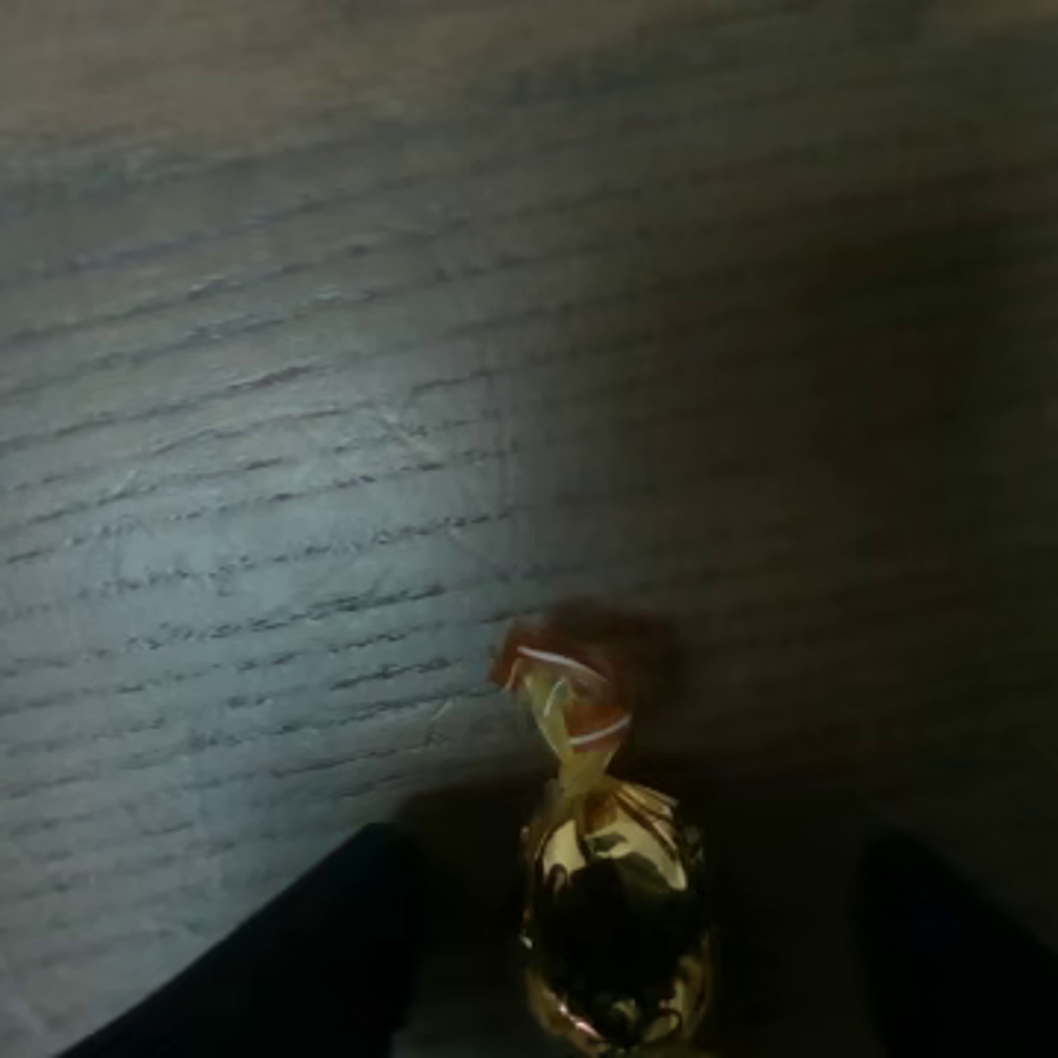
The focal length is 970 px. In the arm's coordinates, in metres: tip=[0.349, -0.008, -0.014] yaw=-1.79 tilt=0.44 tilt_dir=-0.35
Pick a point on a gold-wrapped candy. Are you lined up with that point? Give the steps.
Gold-wrapped candy: at (615, 921)
Where the gripper would land: (656, 833)
Offset right in the picture ≈ -0.003 m
Offset up in the picture ≈ -0.004 m
Picture right, in the arm's axes = (cos(yaw), sin(yaw)) = (cos(-1.79), sin(-1.79)) = (-0.217, -0.976)
Picture up, in the arm's axes = (-sin(yaw), cos(yaw)) = (0.976, -0.217)
Move = offset right × picture right + offset up × picture up = -0.003 × (-0.217, -0.976) + (-0.004) × (0.976, -0.217) = (-0.003, 0.004) m
New position = tip + move = (0.349, -0.008) + (-0.003, 0.004) = (0.346, -0.004) m
Distance to move = √((-0.003)² + 0.004²) = 0.005 m
Lined up (within 0.02 m)? 0.005 < 0.02, so yes
